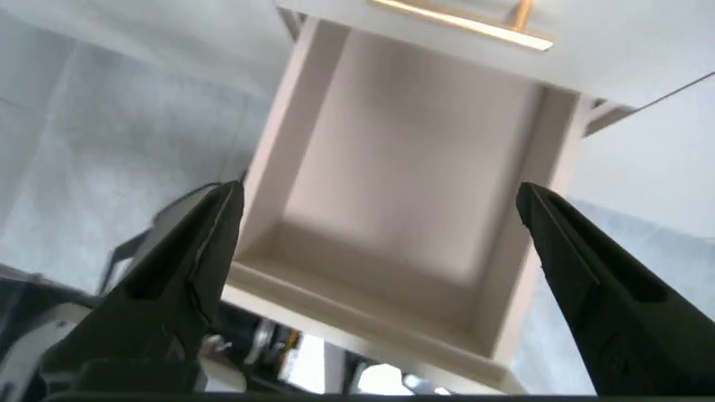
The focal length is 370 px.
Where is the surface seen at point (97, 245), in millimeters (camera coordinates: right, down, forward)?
(-704, 124, 985)

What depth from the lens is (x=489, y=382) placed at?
36.1 centimetres

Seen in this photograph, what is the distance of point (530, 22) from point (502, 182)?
300 mm

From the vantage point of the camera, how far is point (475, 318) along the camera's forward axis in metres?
0.503

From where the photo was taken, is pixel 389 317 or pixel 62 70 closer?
pixel 389 317

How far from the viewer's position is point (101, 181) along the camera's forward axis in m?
0.991

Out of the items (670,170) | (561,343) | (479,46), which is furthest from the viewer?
(561,343)

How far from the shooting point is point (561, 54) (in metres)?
0.296

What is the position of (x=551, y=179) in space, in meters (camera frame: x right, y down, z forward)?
(0.214, -0.022, 0.400)

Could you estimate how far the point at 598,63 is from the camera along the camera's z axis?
0.293 metres

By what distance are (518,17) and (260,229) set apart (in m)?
0.366

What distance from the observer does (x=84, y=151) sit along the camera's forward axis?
100.3cm

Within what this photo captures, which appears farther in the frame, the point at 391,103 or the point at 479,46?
the point at 391,103

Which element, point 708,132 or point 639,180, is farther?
point 639,180

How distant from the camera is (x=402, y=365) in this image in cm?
35.7

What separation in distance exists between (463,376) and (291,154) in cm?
33.7

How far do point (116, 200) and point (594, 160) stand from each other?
3.619ft

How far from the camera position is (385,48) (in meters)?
0.561

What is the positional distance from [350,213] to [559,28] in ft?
1.167

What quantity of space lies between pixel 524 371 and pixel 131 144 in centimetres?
116.4

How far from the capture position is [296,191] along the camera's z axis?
552 mm

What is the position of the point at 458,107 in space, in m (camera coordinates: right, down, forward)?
(0.154, -0.138, 0.547)

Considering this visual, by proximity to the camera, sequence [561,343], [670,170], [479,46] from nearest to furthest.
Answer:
[479,46] < [670,170] < [561,343]
